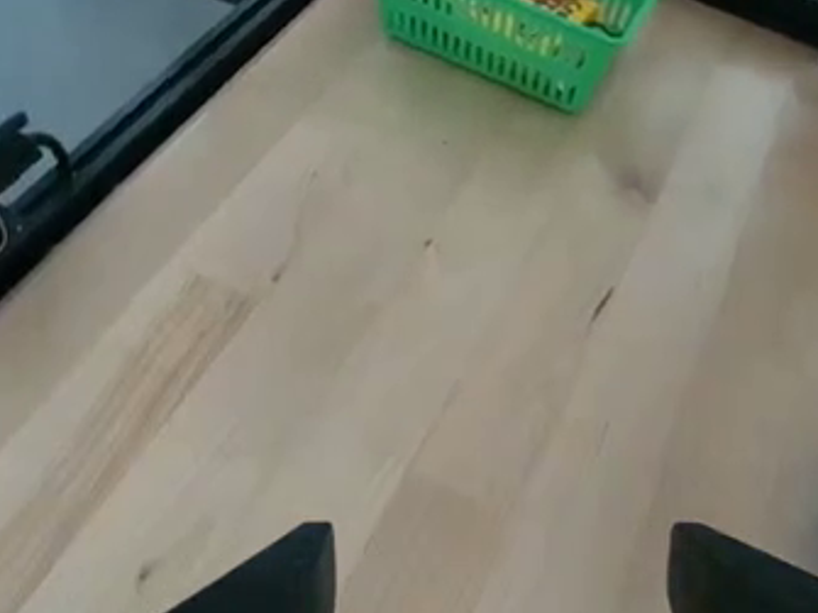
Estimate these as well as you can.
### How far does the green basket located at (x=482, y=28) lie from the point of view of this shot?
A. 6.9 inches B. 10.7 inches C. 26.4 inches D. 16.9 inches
D

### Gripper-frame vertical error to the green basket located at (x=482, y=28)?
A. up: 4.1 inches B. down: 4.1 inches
A

